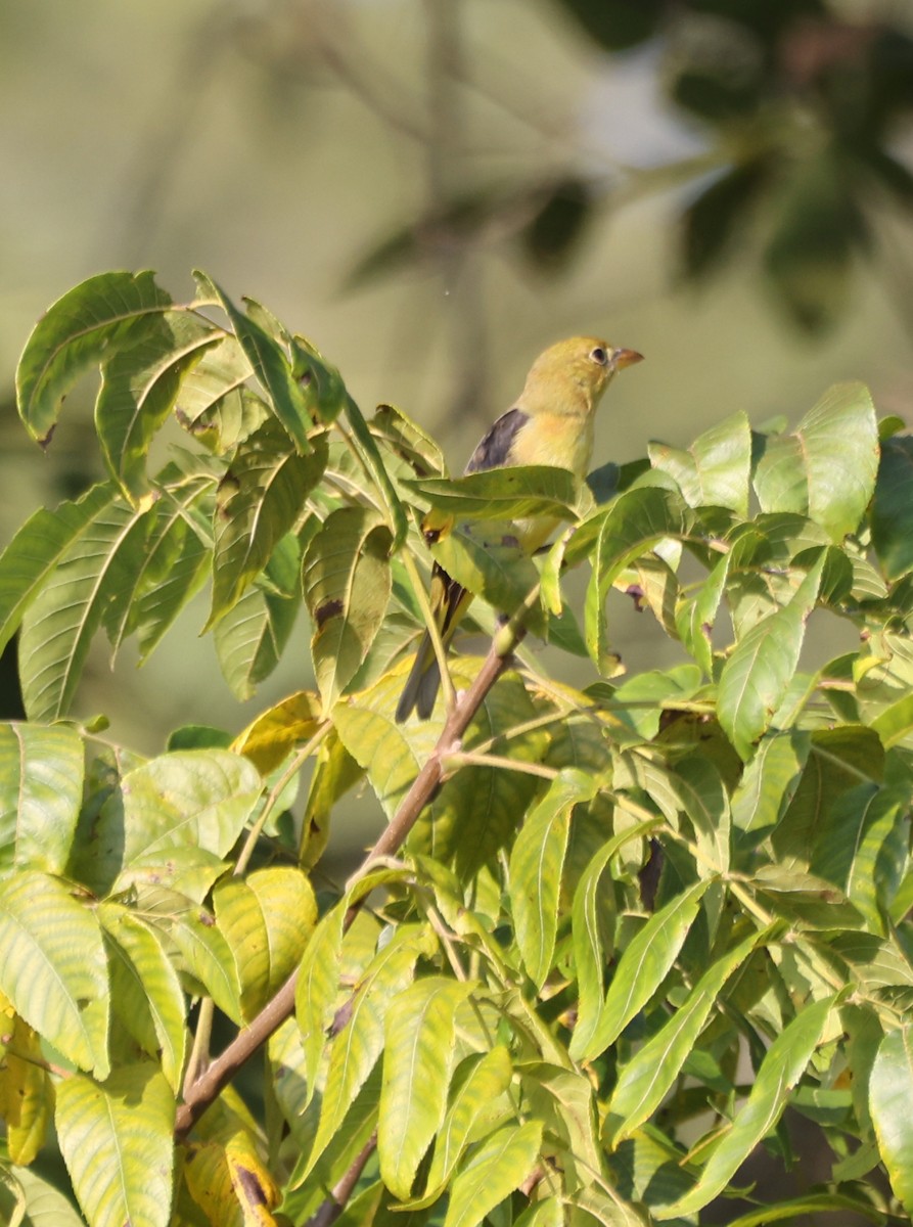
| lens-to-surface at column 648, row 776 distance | 72.3 cm |
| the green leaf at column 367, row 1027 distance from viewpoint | 68.2 cm |
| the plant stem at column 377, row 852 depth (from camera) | 72.6 cm |
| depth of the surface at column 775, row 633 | 66.8 cm |
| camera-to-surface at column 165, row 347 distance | 71.4 cm |
